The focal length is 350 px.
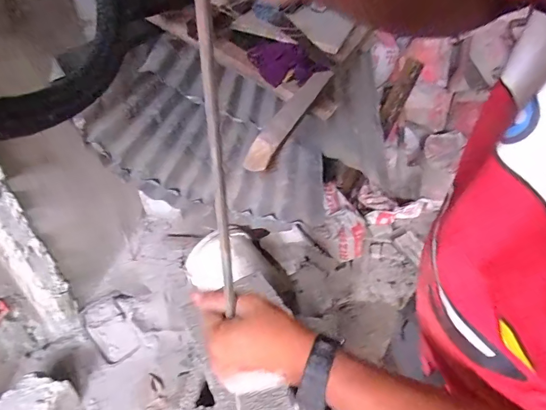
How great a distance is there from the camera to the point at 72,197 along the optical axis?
1.314 metres

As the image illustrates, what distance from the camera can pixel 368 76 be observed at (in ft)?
5.234

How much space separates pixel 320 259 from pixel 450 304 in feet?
4.380

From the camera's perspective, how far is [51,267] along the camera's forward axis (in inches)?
48.15

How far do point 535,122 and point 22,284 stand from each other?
1.406 metres

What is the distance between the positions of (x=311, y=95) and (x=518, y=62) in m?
0.538

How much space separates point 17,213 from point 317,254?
47.14 inches

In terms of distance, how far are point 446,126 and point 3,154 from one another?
2.012 meters

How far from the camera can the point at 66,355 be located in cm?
126.5

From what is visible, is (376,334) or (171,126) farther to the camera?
(376,334)

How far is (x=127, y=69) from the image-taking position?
994 millimetres

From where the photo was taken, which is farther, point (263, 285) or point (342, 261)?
point (342, 261)

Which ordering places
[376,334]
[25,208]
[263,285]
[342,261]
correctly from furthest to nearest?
[342,261] > [376,334] > [25,208] > [263,285]

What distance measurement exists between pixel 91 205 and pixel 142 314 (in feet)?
1.630

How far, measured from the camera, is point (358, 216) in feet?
5.272

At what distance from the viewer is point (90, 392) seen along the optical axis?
1.202m

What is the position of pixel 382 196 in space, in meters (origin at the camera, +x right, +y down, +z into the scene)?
(0.554, -0.045, 1.832)

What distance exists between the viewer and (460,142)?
188.6cm

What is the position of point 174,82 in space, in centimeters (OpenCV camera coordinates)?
(-27.1, -33.7, 95.2)

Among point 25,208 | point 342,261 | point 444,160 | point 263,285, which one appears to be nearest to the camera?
point 263,285

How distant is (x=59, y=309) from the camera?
1286 mm

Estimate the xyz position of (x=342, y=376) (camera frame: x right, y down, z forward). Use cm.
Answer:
(6.2, 15.3, 31.9)

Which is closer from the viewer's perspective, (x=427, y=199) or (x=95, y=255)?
(x=95, y=255)
